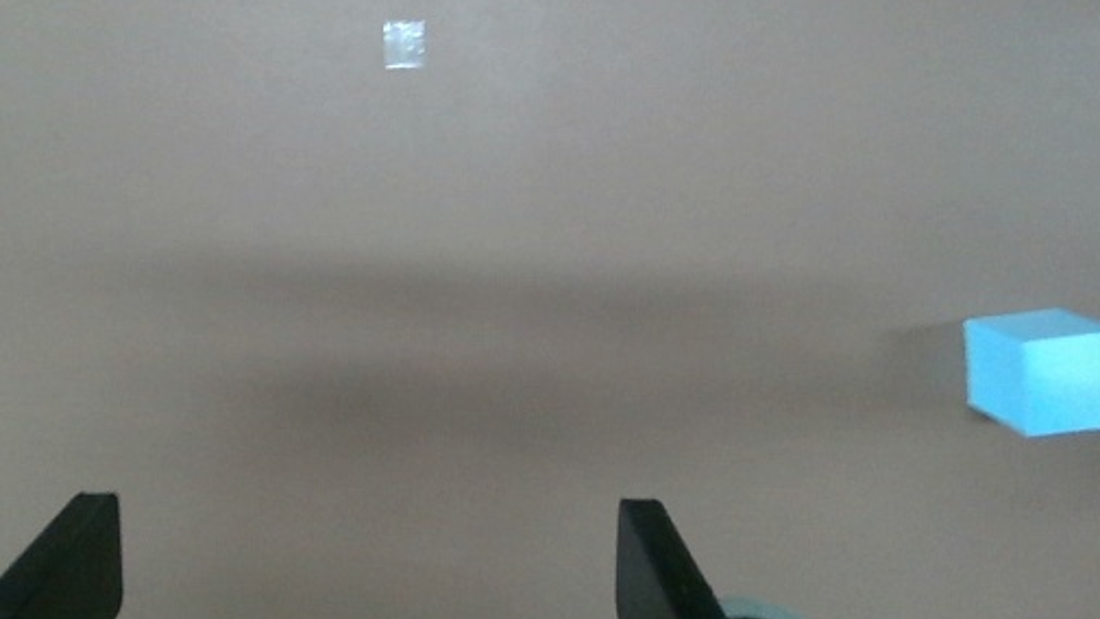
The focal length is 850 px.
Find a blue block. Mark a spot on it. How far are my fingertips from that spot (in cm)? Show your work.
Where the fingertips would meet: pixel (372, 514), depth ≈ 16.4 cm
Blue block: pixel (1044, 371), depth ≈ 51.7 cm
Forward = object depth − fingertip depth = 51.7 − 16.4 = 35.3 cm
Right of the fingertips ≈ 39.4 cm
Down from the fingertips ≈ 4.7 cm
Distance = √(forward² + right² + down²) = √(35.3² + 39.4² + 4.7²) = 53.1 cm
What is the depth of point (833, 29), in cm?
54.3
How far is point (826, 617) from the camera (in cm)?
58.1
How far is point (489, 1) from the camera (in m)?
0.541
